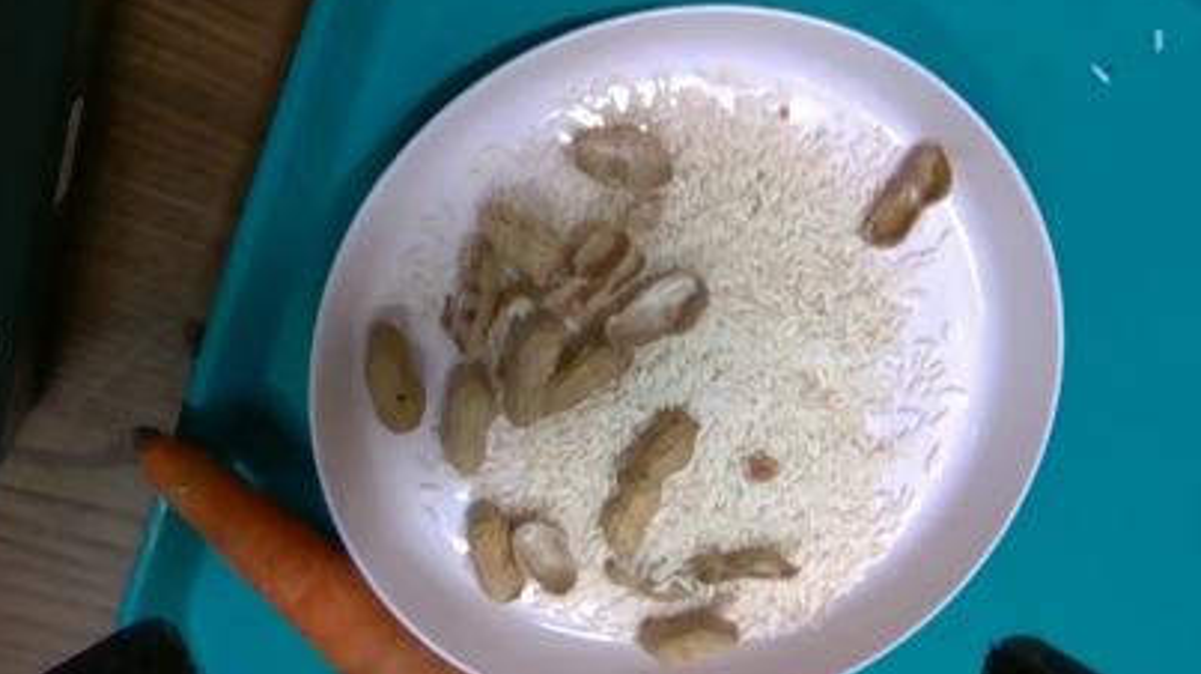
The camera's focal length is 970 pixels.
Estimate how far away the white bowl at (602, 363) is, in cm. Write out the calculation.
Real size: about 18.4 cm
Edge pixels: (314, 363), (1059, 363)
Apparent size = 1059 - 314 = 745 px
Depth = focal length * real size / apparent size = 970 * 18.4 / 745 = 24.0 cm
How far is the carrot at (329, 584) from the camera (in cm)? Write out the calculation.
Real size: about 2.1 cm
Edge pixels: (292, 625), (350, 561)
Apparent size = sqrt((350 - 292)^2 + (625 - 561)^2) = 86 px
Depth = focal length * real size / apparent size = 970 * 2.1 / 86 = 23.7 cm
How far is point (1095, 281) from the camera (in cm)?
26.1
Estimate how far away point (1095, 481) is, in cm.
28.1
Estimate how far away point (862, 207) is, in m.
0.24
